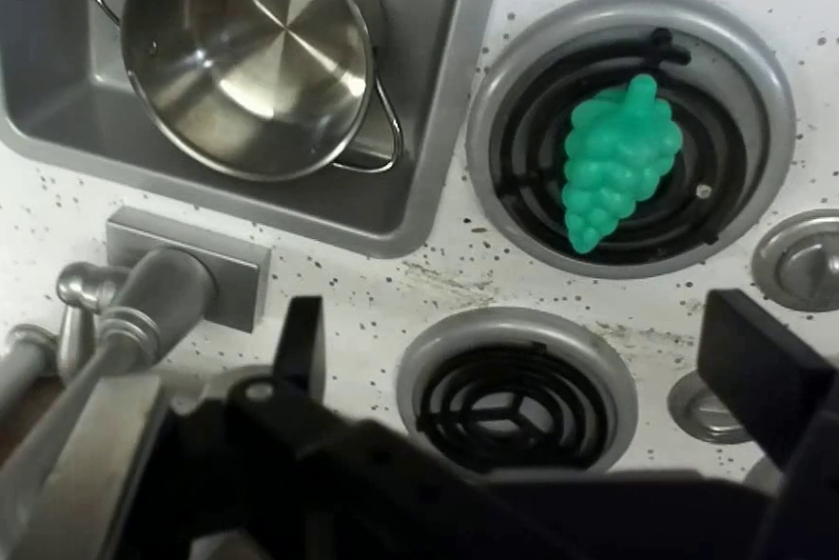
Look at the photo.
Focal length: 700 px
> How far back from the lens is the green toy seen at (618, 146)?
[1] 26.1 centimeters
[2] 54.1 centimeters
[1] 26.1 centimeters
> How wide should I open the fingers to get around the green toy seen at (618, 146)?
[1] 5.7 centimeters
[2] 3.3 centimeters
[1] 5.7 centimeters
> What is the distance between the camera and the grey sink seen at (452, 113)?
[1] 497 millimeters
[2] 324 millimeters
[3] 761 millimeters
[2] 324 millimeters
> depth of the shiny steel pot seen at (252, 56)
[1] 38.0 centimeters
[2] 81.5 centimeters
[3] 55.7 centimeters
[1] 38.0 centimeters
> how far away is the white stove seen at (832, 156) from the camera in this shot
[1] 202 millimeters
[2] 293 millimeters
[2] 293 millimeters
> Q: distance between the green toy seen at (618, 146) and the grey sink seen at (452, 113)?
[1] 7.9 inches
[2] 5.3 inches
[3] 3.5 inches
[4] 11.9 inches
[3] 3.5 inches
